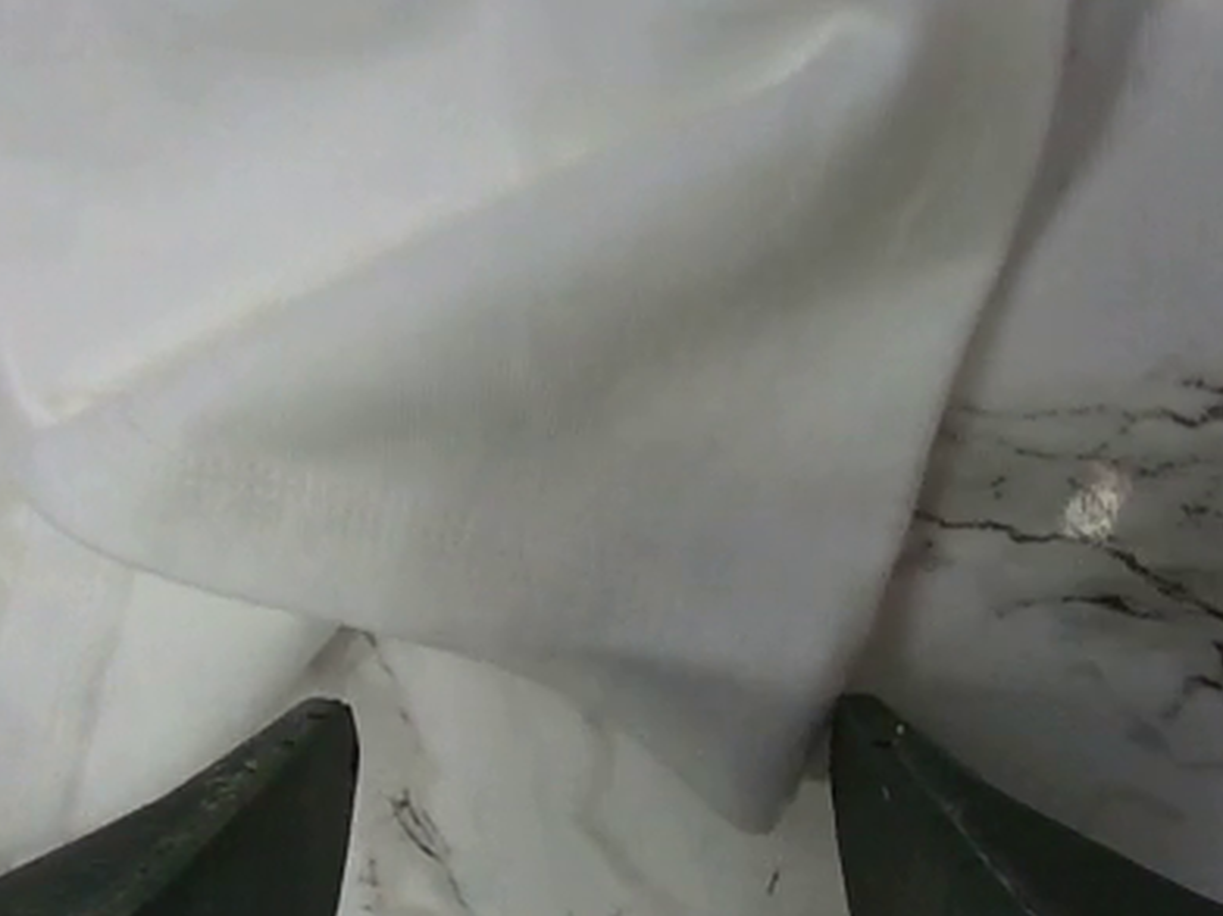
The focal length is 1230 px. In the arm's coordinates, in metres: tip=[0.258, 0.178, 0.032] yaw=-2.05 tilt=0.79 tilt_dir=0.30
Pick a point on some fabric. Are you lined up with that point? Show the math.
Fabric: pixel (204, 245)
Spot straight below the gripper: (647, 692)
Gap right in the picture ≈ -0.070 m
Gap up in the picture ≈ 0.054 m
Picture right, in the arm's axes = (cos(yaw), sin(yaw)) = (cos(-2.05), sin(-2.05)) = (-0.461, -0.887)
Picture up, in the arm's axes = (-sin(yaw), cos(yaw)) = (0.887, -0.461)
Move = gap right * picture right + gap up * picture up = -0.070 * (-0.461, -0.887) + 0.054 * (0.887, -0.461) = (0.080, 0.037) m
New position = tip + move = (0.258, 0.178) + (0.080, 0.037) = (0.338, 0.215) m
Length of the move = sqrt(0.080^2 + 0.037^2) = 0.088 m
Lined up (within 0.02 m)? 0.088 >= 0.02, so no
